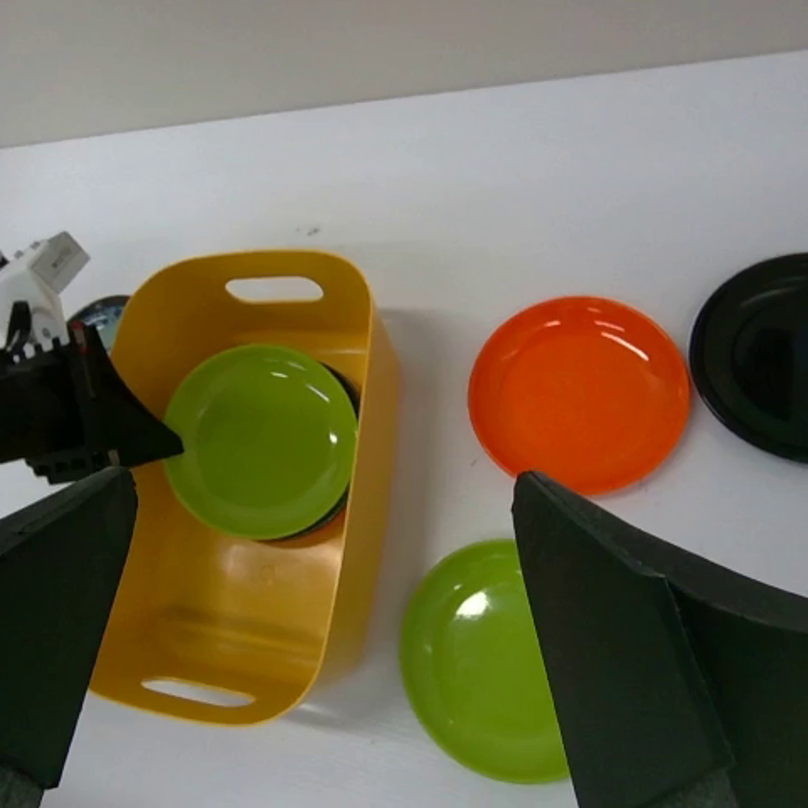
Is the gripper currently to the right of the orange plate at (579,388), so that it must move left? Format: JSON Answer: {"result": false}
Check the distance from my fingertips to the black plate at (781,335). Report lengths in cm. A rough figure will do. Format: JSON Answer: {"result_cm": 43}
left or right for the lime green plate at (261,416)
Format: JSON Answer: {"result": "left"}
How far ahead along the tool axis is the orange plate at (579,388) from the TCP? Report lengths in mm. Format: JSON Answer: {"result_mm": 237}
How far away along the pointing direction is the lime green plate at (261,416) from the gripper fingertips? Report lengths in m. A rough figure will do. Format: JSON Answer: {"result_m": 0.25}
